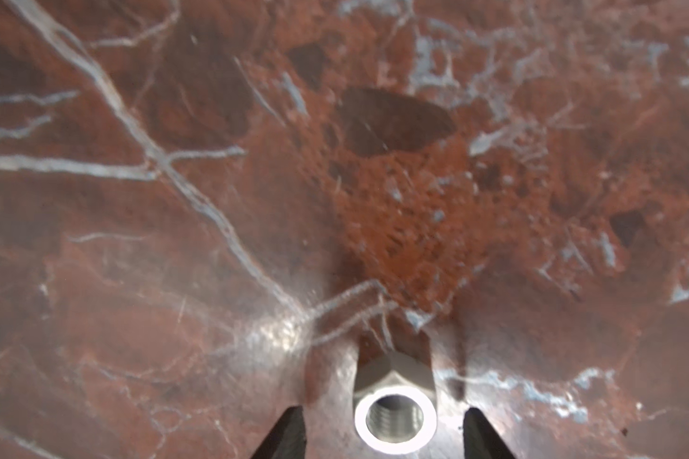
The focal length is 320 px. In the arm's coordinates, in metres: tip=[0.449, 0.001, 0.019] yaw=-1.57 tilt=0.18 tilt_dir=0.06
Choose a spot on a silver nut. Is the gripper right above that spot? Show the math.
Silver nut: at (396, 418)
Where the gripper would land: (385, 431)
Offset right in the image ≈ 0.003 m
Offset up in the image ≈ 0.000 m
Image right, in the arm's axes = (cos(yaw), sin(yaw)) = (cos(-1.57), sin(-1.57)) = (0.001, -1.000)
Image up, in the arm's axes = (-sin(yaw), cos(yaw)) = (1.000, 0.001)
Move = offset right · image right + offset up · image up = 0.003 · (0.001, -1.000) + 0.000 · (1.000, 0.001) = (0.000, -0.003) m
New position = tip + move = (0.449, 0.001) + (0.000, -0.003) = (0.449, -0.002) m
Length of the move = √(0.000² + (-0.003)²) = 0.003 m
Lined up (within 0.02 m)? 0.003 < 0.02, so yes
